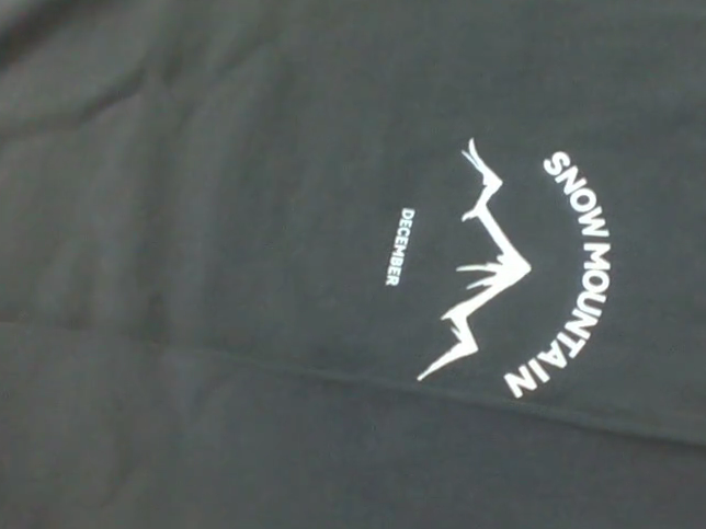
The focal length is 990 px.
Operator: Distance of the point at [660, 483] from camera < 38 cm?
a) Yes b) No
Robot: a
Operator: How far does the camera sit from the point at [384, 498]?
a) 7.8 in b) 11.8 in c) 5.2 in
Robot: b
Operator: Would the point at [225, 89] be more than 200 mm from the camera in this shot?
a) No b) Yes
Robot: b
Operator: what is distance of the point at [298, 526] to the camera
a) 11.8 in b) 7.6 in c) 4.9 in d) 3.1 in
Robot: a
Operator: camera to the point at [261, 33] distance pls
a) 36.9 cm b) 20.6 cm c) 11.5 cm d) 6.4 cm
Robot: a
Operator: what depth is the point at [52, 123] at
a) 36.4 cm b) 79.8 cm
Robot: a
